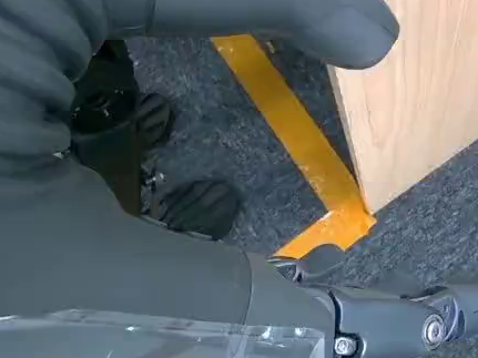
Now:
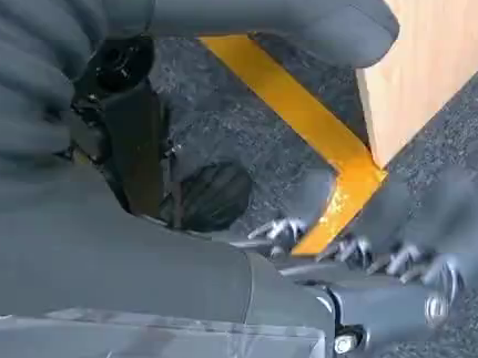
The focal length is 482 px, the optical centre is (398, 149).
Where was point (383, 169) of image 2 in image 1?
[373, 215]
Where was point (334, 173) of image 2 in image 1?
[323, 210]
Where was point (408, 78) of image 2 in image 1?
[405, 144]
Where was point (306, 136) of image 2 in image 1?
[303, 167]
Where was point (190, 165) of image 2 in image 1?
[180, 177]
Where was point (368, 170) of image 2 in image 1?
[358, 213]
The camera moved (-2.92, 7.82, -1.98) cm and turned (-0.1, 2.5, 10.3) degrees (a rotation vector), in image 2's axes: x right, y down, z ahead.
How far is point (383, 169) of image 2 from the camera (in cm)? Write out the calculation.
Same point in image 1: (373, 215)
Lens distortion: small
Without the rotation = (373, 215) rotated by (0.1, -2.5, -10.3) degrees = (364, 220)
Parallax in y = 220 − 169 = 51 px
Pixels from centre = 220 − 149 = 71 px
Depth = (focal length × move down − pixels from centre × move ahead) / parallax = (482 × 7.82 − 71 × (-1.98)) / 51 = (3769.24 − (-140.58)) / 51 = 3909.82 / 51 = 76.7 cm
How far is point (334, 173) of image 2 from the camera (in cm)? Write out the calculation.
Same point in image 1: (323, 210)
Lens distortion: small
Without the rotation = (323, 210) rotated by (0.1, -2.5, -10.3) degrees = (314, 224)
Parallax in y = 224 − 173 = 51 px
Pixels from centre = 224 − 149 = 75 px
Depth = (focal length × move down − pixels from centre × move ahead) / parallax = (482 × 7.82 − 75 × (-1.98)) / 51 = (3769.24 − (-148.5)) / 51 = 3917.74 / 51 = 76.8 cm
